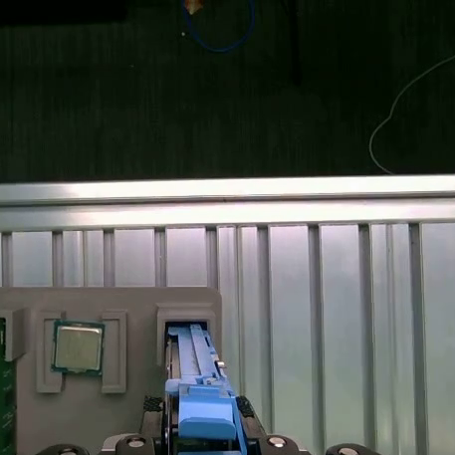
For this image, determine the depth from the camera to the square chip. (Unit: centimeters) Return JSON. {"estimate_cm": 28.1}
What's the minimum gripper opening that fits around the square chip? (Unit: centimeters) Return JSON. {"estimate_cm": 3.5}
